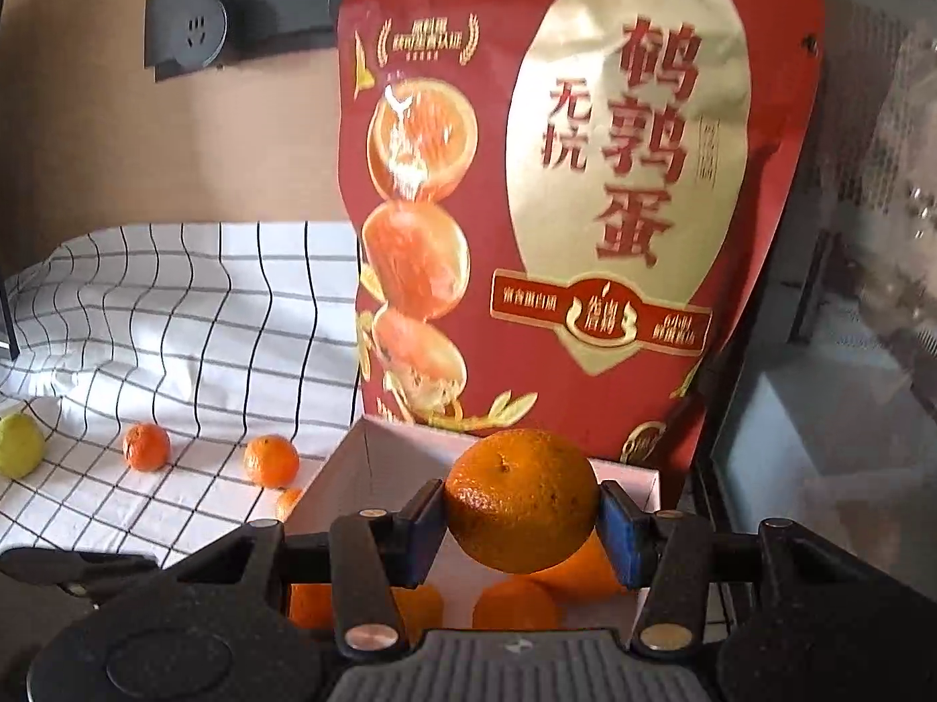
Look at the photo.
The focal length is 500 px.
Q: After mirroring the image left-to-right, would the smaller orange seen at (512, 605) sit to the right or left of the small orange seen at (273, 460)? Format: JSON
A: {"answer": "left"}
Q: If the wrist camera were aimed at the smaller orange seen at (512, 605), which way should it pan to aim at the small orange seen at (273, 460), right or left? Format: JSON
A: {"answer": "left"}
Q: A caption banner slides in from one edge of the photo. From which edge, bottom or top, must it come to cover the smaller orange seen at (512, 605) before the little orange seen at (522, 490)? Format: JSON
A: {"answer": "bottom"}
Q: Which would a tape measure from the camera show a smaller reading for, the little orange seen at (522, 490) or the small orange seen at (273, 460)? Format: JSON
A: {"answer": "the little orange"}
